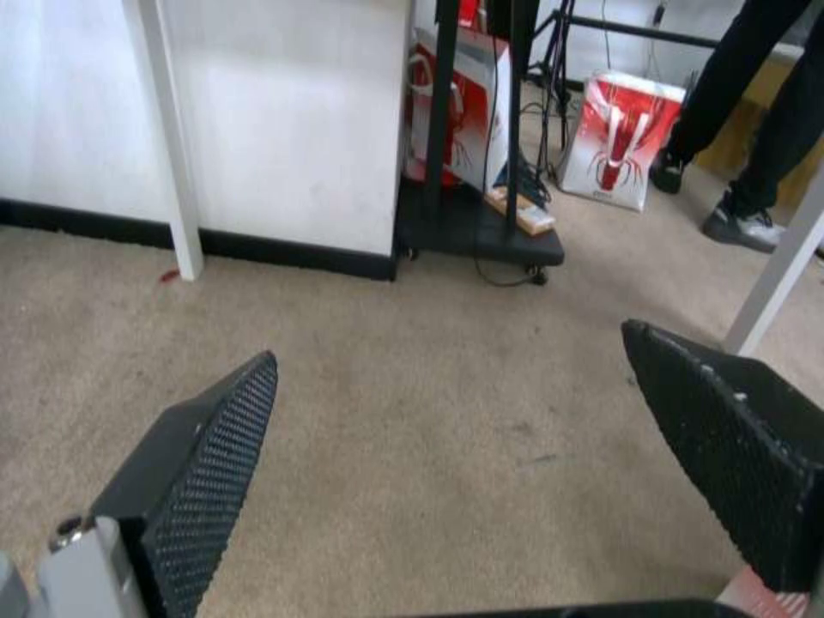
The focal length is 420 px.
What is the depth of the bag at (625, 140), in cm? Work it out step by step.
Actual size ≈ 25.5 cm
Endpoints: (578, 126), (657, 150)
Apparent size = √((657 - 578)² + (150 - 126)²) = 83 px
Depth = focal length · actual size / apparent size = 420 · 25.5 / 83 = 129.0 cm
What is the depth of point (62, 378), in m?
0.653
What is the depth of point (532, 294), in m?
0.992
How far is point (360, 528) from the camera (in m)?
0.552
